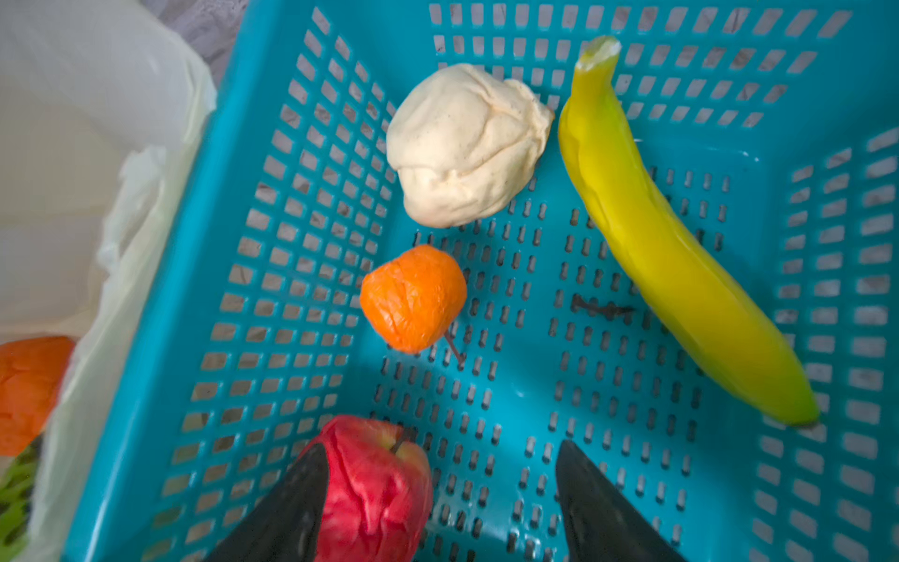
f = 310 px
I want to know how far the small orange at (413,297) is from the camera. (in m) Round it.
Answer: 0.14 m
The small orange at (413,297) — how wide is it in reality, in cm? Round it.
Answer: 5 cm
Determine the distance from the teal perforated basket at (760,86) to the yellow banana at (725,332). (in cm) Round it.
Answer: 11 cm
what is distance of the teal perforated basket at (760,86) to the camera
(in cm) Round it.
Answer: 14 cm
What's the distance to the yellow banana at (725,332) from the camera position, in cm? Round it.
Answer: 12 cm
